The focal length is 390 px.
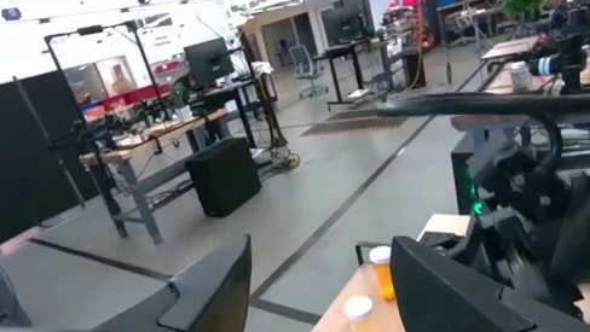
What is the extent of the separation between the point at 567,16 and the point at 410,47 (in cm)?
353.5

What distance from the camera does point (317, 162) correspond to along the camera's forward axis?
4146mm

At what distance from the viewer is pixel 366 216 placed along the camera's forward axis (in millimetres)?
2768

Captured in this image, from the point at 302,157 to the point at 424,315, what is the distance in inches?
170.19

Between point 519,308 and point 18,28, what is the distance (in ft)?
18.126

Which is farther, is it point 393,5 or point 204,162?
point 393,5

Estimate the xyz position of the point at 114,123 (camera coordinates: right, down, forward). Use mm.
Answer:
(-1672, -390, 3621)

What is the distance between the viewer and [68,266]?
3304 millimetres

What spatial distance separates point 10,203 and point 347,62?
4.728 meters

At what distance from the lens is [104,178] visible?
11.788 feet

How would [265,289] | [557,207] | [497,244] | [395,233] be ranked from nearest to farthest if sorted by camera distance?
[557,207]
[497,244]
[265,289]
[395,233]

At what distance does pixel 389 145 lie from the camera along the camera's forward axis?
4023 millimetres

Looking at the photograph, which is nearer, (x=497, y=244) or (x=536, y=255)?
(x=536, y=255)

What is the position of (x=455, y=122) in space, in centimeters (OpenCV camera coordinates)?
(65.3, -17.7, 160.9)

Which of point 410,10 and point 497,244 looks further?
point 410,10

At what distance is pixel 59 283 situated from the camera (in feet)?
9.980

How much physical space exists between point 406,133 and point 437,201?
1.631 metres

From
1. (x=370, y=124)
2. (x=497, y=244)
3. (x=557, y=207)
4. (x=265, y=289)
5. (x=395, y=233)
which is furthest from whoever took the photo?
(x=370, y=124)

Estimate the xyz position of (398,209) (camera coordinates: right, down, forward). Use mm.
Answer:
(723, 306, 2735)

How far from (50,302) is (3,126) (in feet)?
7.297

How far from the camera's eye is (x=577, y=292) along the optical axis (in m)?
0.249

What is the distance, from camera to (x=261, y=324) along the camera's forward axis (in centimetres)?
198.5

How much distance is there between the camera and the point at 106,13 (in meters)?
5.161
